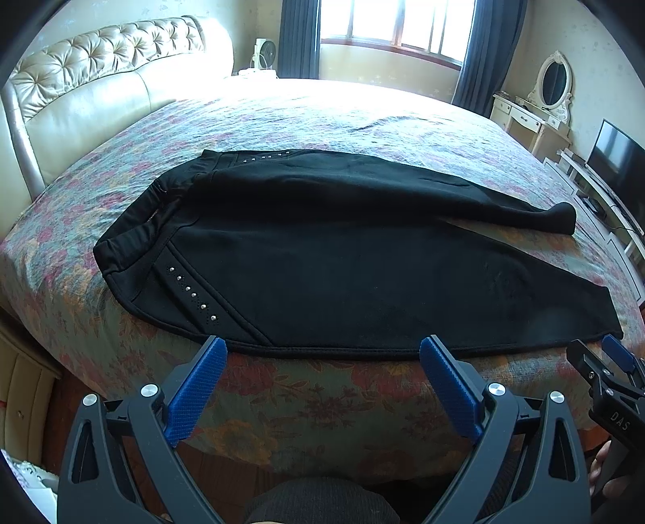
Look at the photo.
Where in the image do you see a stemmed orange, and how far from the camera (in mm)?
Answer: No stemmed orange in this image
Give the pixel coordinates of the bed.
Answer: column 322, row 403
